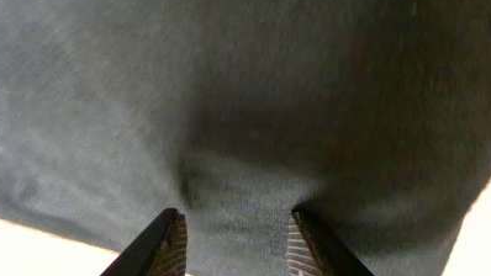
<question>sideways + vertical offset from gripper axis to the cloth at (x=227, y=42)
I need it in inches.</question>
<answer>0.1 to the left; 1.4 up</answer>
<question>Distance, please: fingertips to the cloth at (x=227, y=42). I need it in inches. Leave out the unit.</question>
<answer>2.0</answer>
